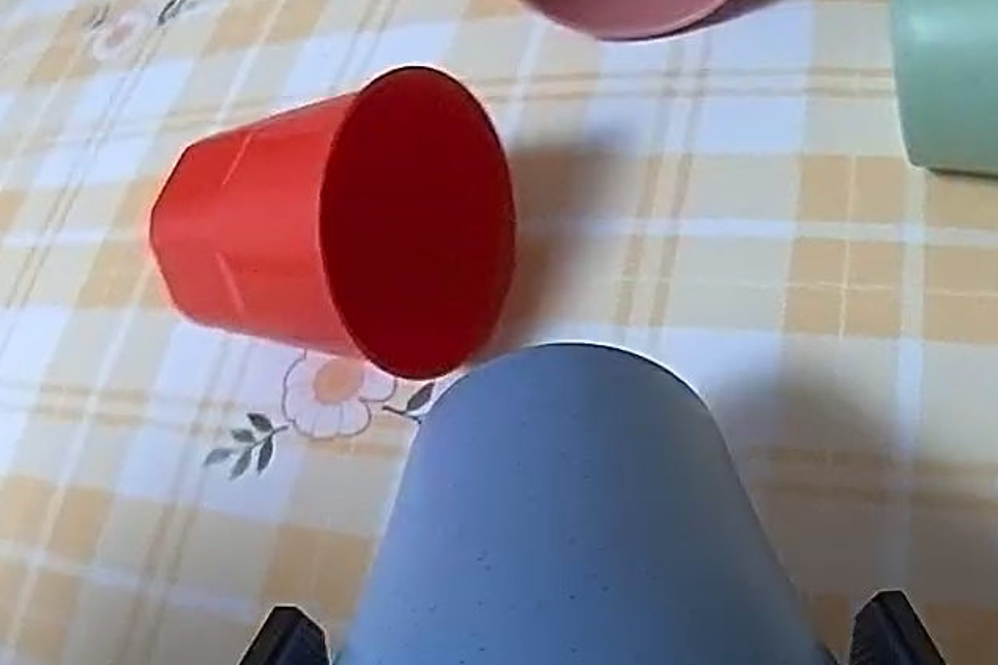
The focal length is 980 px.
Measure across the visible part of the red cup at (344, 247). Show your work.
True size ≈ 8.2 cm
Endpoints: (179, 307), (511, 187)
Size in the image = sqrt((511 - 179)^2 + (307 - 187)^2) = 353 px
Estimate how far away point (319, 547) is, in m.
0.211
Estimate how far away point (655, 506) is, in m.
0.109
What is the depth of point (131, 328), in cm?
26.0
